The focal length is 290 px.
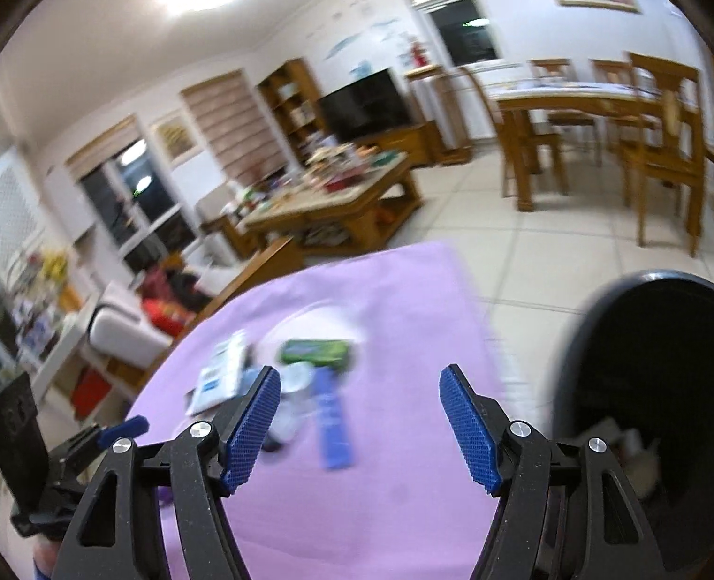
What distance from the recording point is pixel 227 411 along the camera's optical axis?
0.271ft

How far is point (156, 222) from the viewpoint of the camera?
2927mm

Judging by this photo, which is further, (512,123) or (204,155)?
(204,155)

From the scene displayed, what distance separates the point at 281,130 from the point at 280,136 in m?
0.111

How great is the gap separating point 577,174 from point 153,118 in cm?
465.9

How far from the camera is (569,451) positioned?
0.062 metres

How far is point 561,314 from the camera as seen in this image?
3.289ft

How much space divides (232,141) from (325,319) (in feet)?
13.547

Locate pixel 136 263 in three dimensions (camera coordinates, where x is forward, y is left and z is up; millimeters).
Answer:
(2753, 2648, 346)

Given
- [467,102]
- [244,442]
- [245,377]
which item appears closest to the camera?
[244,442]

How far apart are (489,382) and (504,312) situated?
111.1cm

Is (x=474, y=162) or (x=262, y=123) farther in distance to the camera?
(x=262, y=123)

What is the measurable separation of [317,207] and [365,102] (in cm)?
210.7

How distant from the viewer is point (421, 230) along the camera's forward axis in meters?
1.961

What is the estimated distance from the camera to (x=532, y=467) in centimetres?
5.3

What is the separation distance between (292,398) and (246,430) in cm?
20.2

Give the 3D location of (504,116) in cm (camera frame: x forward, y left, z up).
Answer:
(130.8, -84.7, 101.8)

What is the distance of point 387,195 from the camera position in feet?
7.779

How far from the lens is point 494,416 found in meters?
0.078

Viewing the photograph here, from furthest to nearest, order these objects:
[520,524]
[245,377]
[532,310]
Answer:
[532,310] > [245,377] > [520,524]

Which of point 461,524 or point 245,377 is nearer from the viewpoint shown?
point 461,524

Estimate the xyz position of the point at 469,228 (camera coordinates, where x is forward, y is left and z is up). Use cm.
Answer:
(176.1, -72.9, 40.6)

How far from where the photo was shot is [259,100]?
3.609 m
